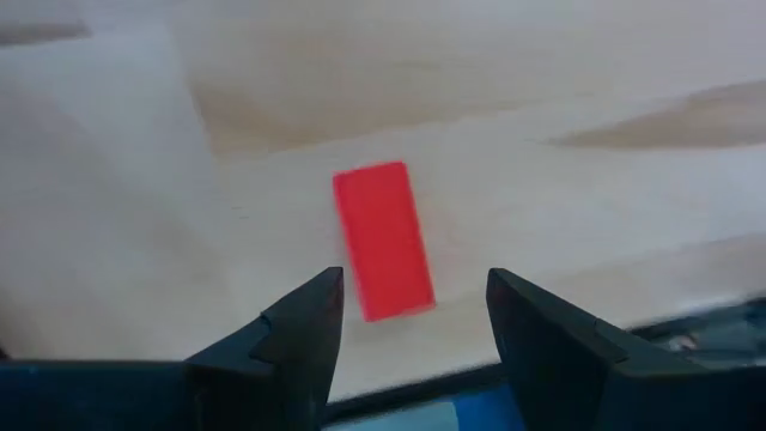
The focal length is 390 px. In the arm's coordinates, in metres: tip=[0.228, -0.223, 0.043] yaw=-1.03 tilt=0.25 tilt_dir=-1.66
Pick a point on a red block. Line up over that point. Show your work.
Red block: at (374, 192)
Where the gripper would land: (388, 214)
Gap right in the image: about -0.005 m
Gap up in the image: about 0.009 m
Image right, in the arm's axes = (cos(yaw), sin(yaw)) = (cos(-1.03), sin(-1.03)) = (0.515, -0.857)
Image up, in the arm's axes = (-sin(yaw), cos(yaw)) = (0.857, 0.515)
Move = gap right * image right + gap up * image up = -0.005 * (0.515, -0.857) + 0.009 * (0.857, 0.515) = (0.005, 0.009) m
New position = tip + move = (0.228, -0.223) + (0.005, 0.009) = (0.233, -0.214) m
Distance to move = sqrt(0.005^2 + 0.009^2) = 0.010 m
Lined up before moving (within 0.02 m)? 0.010 < 0.02, so yes
